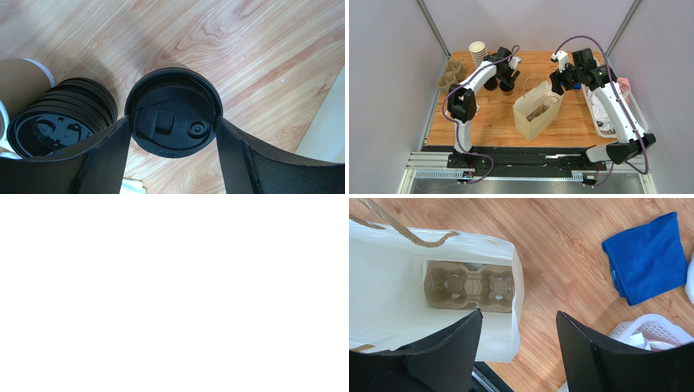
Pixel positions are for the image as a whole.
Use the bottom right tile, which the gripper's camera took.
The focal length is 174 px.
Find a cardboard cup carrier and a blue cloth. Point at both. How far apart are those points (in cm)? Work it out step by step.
Cardboard cup carrier: pixel (470, 285), depth ≈ 41.5 cm
Blue cloth: pixel (648, 254), depth ≈ 37.8 cm
Offset across the image ≈ 40.6 cm
Depth offset = 41.5 − 37.8 = 3.7 cm
Straight-line distance = √(offset across the image² + depth offset²) = √(40.6² + 3.7²) = 40.8 cm
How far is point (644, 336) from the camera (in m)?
0.41
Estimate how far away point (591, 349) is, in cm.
7.6
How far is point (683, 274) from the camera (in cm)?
38.1
